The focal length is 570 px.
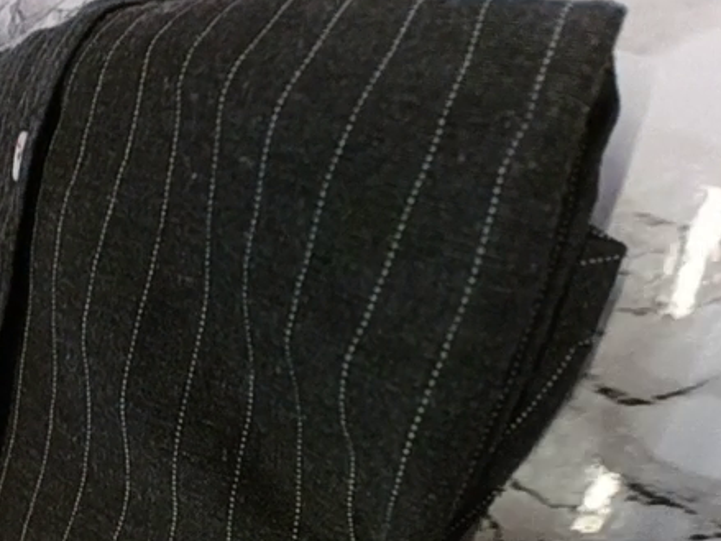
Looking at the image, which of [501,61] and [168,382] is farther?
[168,382]

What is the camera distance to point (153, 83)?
0.108m

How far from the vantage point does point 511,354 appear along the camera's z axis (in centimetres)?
7.4

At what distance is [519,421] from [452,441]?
0.019 metres

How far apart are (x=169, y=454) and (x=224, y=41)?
82 millimetres

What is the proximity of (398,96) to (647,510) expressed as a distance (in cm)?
7.6

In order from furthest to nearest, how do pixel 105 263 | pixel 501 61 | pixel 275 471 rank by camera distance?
pixel 105 263 → pixel 275 471 → pixel 501 61

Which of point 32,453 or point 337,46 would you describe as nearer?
point 337,46

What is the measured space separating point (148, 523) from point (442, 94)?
10.4 centimetres

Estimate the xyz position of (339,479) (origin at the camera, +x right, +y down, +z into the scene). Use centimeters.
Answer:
(-0.4, 3.3, 8.6)

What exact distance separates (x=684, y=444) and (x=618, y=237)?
0.036 metres

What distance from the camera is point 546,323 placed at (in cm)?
8.3

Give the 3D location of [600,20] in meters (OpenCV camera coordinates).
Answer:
(0.033, -0.035, 0.069)

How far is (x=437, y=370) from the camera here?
0.075m

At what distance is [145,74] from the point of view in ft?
0.360

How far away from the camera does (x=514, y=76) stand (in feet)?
0.235

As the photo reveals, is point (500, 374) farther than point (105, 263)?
No

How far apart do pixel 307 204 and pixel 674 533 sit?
79 mm

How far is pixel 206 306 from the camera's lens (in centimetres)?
10.2

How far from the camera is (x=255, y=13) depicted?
0.320 ft

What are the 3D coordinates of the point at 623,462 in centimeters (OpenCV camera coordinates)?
(4.3, 3.1, 8.2)

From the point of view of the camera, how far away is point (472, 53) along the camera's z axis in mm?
75

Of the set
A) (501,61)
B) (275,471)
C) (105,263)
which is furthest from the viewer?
(105,263)
